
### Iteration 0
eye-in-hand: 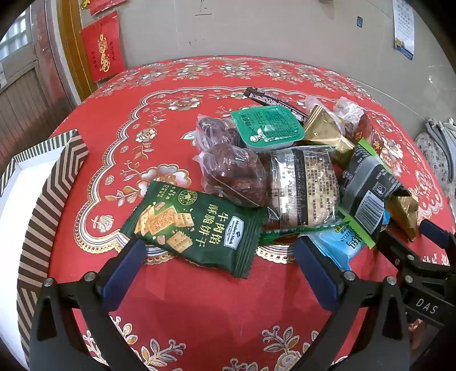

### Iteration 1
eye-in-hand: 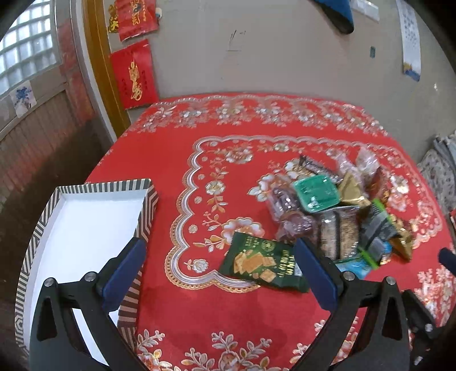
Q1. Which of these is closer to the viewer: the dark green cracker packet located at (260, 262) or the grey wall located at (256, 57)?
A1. dark green cracker packet

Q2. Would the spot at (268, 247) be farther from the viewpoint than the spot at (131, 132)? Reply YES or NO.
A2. NO

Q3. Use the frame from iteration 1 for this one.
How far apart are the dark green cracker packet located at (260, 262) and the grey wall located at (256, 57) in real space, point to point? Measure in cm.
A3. 59.8

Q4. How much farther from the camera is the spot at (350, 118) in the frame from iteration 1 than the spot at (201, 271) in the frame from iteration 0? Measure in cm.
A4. 31.2

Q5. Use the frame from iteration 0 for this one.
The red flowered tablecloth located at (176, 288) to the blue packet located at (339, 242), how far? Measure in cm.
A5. 11.1

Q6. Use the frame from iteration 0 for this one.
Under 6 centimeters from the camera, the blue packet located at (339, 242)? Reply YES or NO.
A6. NO

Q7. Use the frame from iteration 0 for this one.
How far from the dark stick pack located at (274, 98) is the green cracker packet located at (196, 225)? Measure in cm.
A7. 13.5

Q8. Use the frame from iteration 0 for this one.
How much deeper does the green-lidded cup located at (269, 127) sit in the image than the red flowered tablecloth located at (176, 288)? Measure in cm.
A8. 3.1

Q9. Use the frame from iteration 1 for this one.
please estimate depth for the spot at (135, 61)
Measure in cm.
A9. 46.7

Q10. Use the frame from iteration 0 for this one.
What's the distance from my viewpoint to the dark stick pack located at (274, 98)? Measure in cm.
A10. 15.0

